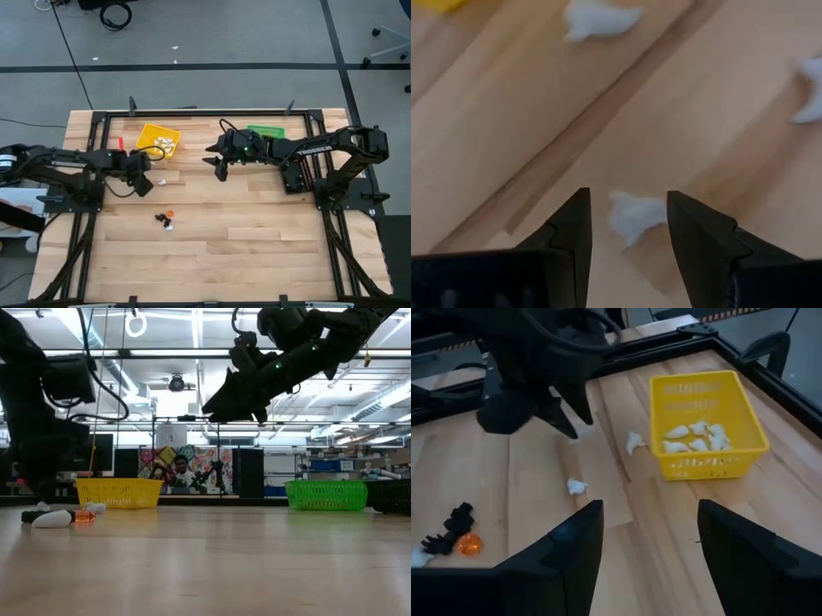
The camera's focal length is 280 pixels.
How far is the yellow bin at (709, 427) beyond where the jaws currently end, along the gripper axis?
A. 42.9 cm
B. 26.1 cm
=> B.
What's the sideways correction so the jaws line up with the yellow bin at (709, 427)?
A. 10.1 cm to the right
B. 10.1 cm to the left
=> A.
